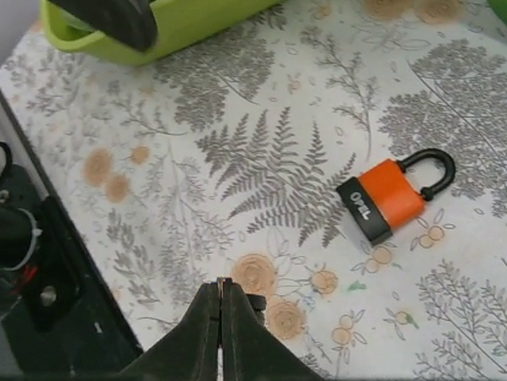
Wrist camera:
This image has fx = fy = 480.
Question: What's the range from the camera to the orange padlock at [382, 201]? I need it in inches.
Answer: about 12 inches

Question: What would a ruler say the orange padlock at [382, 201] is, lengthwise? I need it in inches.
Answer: about 3 inches

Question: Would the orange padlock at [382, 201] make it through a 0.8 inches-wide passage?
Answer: no

